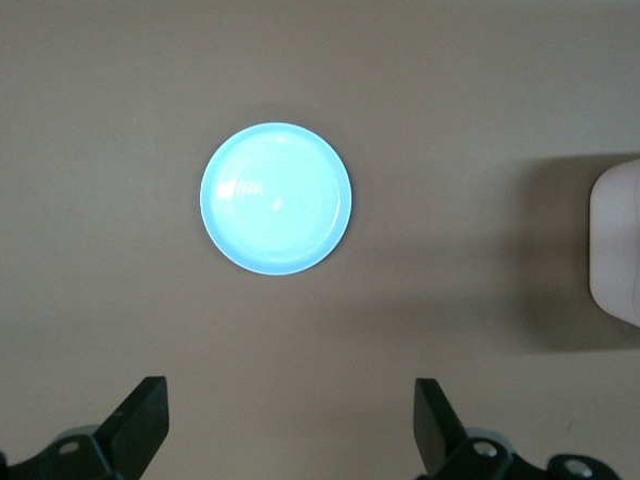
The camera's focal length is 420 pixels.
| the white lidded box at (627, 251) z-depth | 45.9 cm |
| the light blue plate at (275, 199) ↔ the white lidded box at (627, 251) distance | 40.6 cm |
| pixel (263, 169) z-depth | 52.4 cm |
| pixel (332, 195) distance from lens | 52.6 cm |
